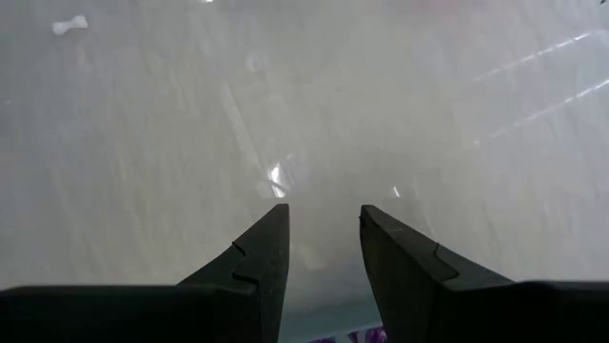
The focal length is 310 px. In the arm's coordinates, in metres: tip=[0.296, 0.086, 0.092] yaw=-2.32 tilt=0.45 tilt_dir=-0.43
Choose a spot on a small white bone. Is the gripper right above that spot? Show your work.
Small white bone: at (77, 23)
Where the gripper would land: (341, 208)
Gap right in the image ≈ -0.194 m
Gap up in the image ≈ 0.137 m
Image right, in the arm's axes = (cos(yaw), sin(yaw)) = (cos(-2.32), sin(-2.32)) = (-0.681, -0.732)
Image up, in the arm's axes = (-sin(yaw), cos(yaw)) = (0.732, -0.681)
Move = gap right × image right + gap up × image up = -0.194 × (-0.681, -0.732) + 0.137 × (0.732, -0.681) = (0.232, 0.049) m
New position = tip + move = (0.296, 0.086) + (0.232, 0.049) = (0.528, 0.135) m
Length of the move = √(0.232² + 0.049²) = 0.237 m
Lined up (within 0.02 m)? 0.237 ≥ 0.02, so no
